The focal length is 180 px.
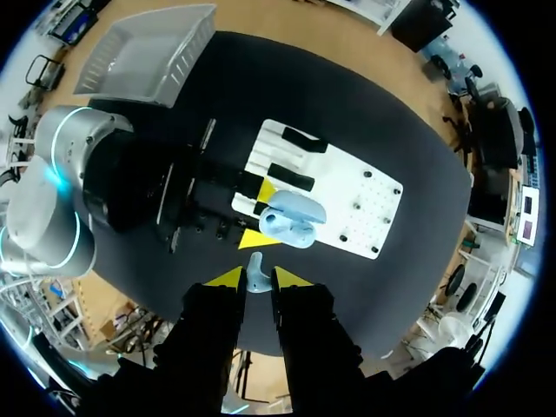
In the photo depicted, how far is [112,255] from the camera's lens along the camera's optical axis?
312 millimetres

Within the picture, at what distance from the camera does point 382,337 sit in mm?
352

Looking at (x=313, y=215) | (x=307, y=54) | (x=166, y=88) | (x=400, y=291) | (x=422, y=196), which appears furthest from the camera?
(x=400, y=291)

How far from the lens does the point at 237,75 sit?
0.274 meters

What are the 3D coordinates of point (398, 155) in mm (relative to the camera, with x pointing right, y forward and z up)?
(266, 292, 96)

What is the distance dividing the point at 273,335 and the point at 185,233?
296mm

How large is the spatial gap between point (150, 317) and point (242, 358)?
57.7cm

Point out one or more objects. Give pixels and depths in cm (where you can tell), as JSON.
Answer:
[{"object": "case", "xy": [291, 221], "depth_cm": 14.8}, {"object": "light-blue earbud", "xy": [254, 272]}]

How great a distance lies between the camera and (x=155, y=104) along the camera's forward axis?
27.2 cm

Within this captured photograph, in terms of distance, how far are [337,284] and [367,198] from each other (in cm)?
17.7

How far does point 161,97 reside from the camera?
8.92 inches

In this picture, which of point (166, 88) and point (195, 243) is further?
point (195, 243)

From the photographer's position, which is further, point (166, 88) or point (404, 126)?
point (404, 126)

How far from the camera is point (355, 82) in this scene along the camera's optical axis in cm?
27.6

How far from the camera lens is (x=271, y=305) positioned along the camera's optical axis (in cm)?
32.6

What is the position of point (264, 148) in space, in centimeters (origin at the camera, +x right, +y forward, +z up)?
(-0.2, 28.4, 8.6)

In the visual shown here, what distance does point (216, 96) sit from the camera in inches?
10.96

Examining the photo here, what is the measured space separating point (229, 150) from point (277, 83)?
0.149 m
